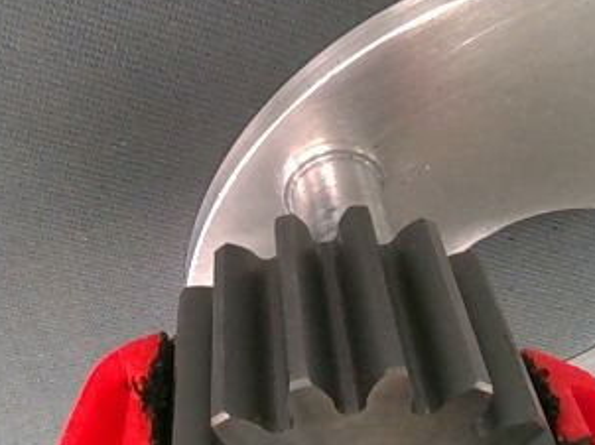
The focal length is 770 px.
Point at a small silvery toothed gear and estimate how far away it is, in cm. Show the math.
Location: (365, 438)
Endpoints: (174, 414), (532, 393)
Apparent size = sqrt((532 - 174)^2 + (414 - 393)^2) = 359 px
Physical size: about 3.6 cm
Distance = focal length * physical size / apparent size = 770 * 3.6 / 359 = 7.7 cm
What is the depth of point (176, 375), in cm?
8.3
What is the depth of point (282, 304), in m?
0.081
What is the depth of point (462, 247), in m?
0.132
